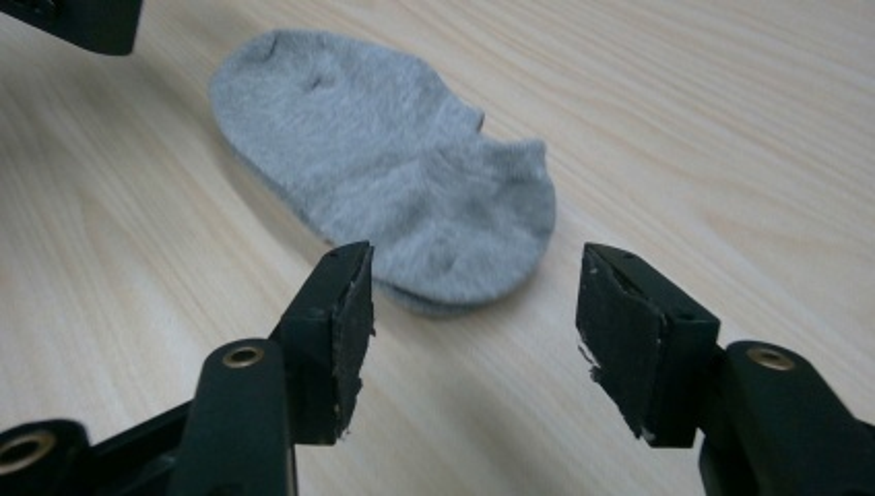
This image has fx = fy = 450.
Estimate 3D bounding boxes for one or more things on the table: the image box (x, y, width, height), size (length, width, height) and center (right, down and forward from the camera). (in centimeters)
1. gray sock: [210, 31, 345, 283]; [15.9, 8.1, 1.9]; [-2.6, -4.1, 18.3] cm

